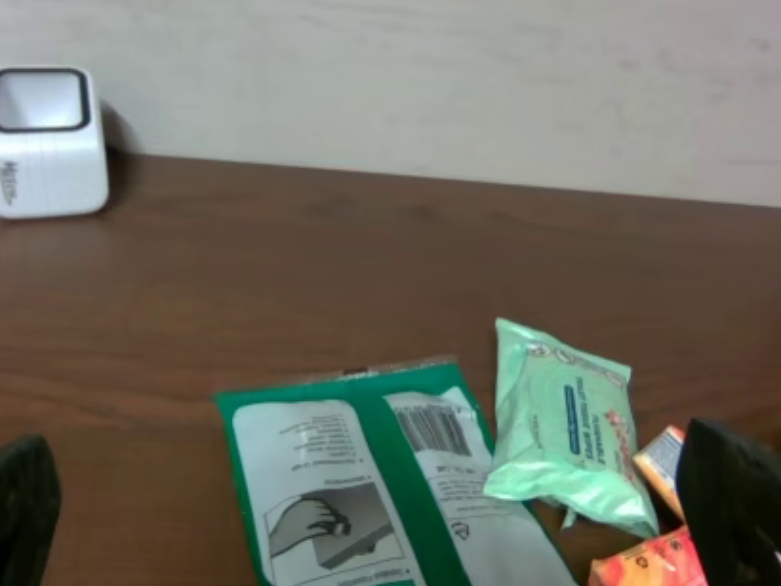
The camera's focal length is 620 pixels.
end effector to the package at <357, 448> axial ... 14.9 centimetres.
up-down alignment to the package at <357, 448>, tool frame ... Down 12.6 centimetres.
